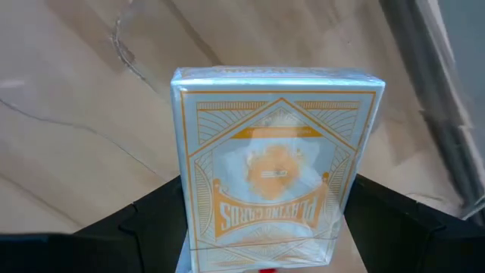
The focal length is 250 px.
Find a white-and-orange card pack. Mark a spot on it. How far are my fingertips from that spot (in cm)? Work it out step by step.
Where the fingertips would meet: pixel (267, 181), depth ~ 11.0 cm
White-and-orange card pack: pixel (273, 122), depth ~ 7.7 cm
Ahead = object depth - fingertip depth = 7.7 - 11.0 = -3.3 cm
Right of the fingertips ~ -0.1 cm
Down from the fingertips ~ -2.4 cm
Total distance = sqrt(ahead**2 + right**2 + down**2) = sqrt((-3.3)**2 + (-0.1)**2 + (-2.4)**2) = 4.1 cm
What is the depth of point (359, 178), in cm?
9.6
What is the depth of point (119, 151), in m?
0.22
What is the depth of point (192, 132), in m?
0.08
